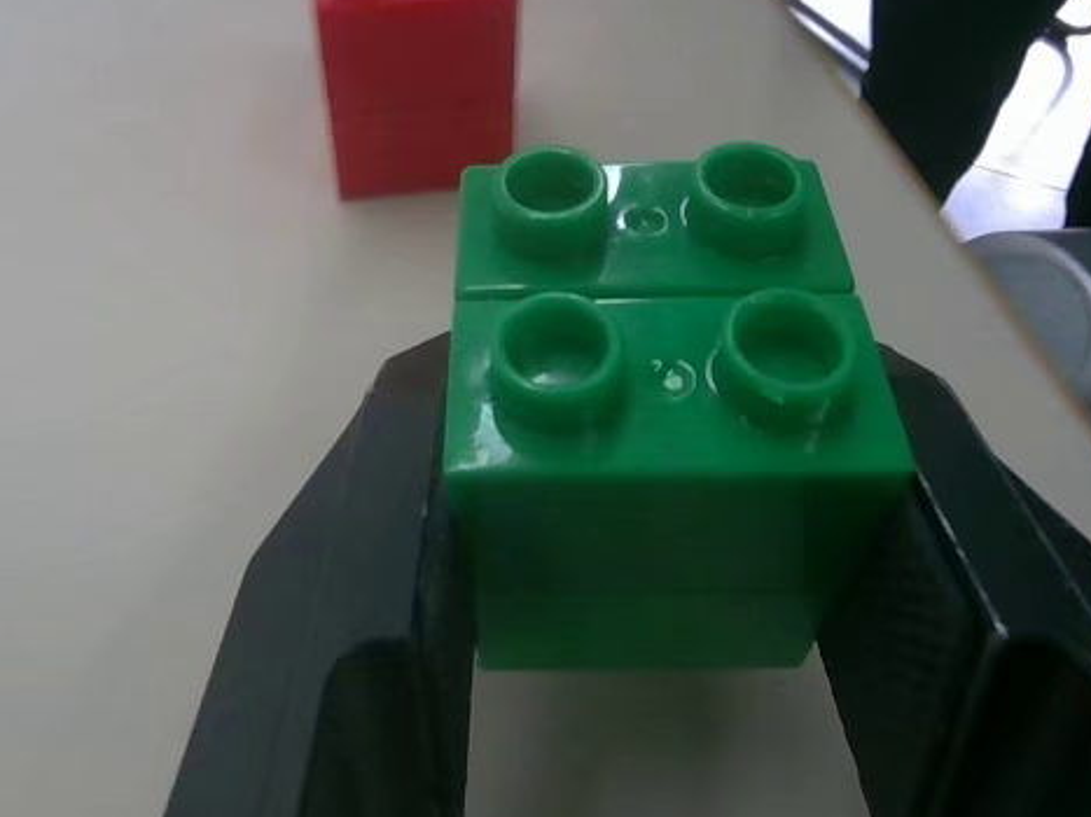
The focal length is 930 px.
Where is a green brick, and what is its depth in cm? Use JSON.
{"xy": [734, 220], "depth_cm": 7.9}
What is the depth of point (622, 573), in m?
0.075
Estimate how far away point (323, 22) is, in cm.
13.9
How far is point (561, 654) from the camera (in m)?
0.084
